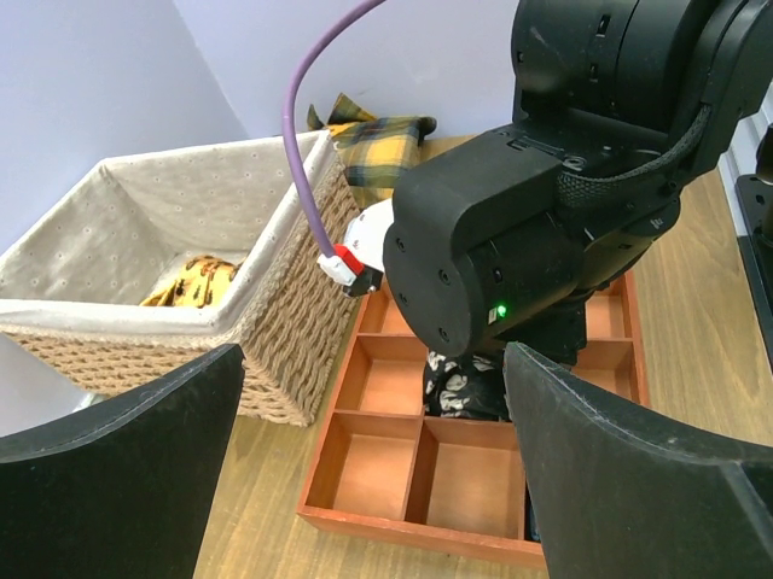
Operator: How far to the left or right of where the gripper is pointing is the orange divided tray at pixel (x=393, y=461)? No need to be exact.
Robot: 1 centimetre right or so.
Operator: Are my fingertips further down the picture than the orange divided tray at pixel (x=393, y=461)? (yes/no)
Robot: No.
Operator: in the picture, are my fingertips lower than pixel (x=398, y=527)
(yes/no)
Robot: No.
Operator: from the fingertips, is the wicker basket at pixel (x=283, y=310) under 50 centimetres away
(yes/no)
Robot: Yes
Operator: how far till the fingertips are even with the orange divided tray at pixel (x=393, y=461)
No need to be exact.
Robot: 8 centimetres more.
